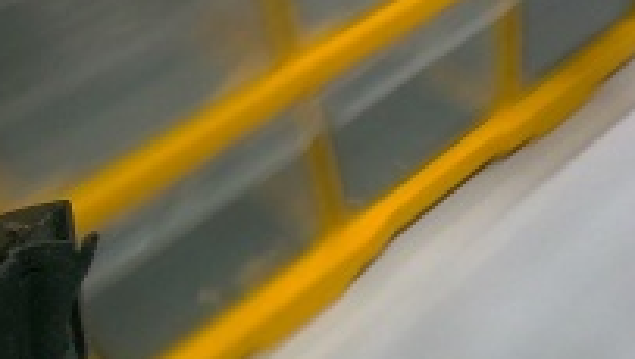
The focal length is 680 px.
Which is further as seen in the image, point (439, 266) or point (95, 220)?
point (439, 266)

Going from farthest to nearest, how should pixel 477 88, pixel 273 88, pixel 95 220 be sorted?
pixel 477 88
pixel 273 88
pixel 95 220

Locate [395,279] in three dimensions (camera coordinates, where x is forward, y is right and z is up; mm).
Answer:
(324, 38, -48)

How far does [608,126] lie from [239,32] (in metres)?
0.233

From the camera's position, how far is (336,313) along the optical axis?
0.317 meters

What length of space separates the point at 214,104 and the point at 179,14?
0.034m

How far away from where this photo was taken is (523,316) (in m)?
0.295

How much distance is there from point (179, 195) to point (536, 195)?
0.193 metres

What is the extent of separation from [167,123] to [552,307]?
0.183m

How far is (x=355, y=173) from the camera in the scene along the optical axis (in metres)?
0.309

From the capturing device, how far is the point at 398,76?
11.07 inches

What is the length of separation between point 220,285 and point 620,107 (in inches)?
9.86

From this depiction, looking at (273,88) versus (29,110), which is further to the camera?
(273,88)

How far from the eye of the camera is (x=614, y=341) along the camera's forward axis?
10.92 inches

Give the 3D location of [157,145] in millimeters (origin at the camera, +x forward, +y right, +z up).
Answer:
(234, -54, 11)

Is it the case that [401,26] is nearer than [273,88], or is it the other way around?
[273,88]

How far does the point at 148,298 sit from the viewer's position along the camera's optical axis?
264mm

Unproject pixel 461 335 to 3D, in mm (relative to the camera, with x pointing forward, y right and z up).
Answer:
(294, 64, -69)

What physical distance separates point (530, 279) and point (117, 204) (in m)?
0.187

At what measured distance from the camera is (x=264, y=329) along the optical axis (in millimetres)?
298

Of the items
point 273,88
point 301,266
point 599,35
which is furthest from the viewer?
point 599,35

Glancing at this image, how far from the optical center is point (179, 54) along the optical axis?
0.229m

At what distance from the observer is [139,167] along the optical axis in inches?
9.03
